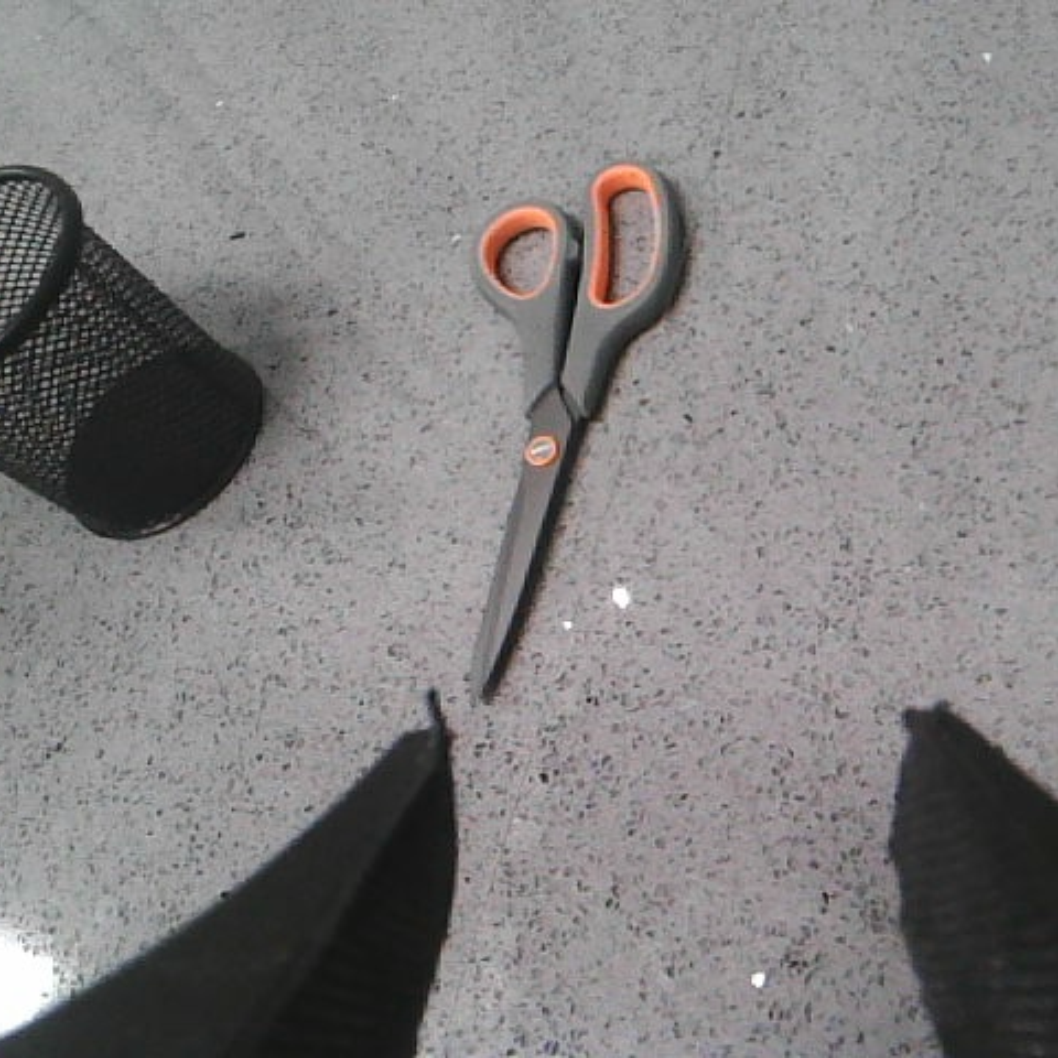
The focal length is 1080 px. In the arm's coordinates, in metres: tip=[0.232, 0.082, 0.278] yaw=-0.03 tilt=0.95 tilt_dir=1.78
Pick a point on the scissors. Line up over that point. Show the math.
Scissors: at (574, 325)
Going straight down, the gripper lands at: (920, 991)
Offset right in the image ≈ -0.080 m
Offset up in the image ≈ 0.207 m
Image right, in the arm's axes = (cos(yaw), sin(yaw)) = (cos(-0.03), sin(-0.03)) = (1.000, -0.030)
Image up, in the arm's axes = (-sin(yaw), cos(yaw)) = (0.030, 1.000)
Move = offset right * image right + offset up * image up = -0.080 * (1.000, -0.030) + 0.207 * (0.030, 1.000) = (-0.074, 0.209) m
New position = tip + move = (0.232, 0.082) + (-0.074, 0.209) = (0.158, 0.291) m
Distance to move = sqrt((-0.074)^2 + 0.209^2) = 0.222 m
Lined up before moving (within 0.02 m)? 0.222 >= 0.02, so no
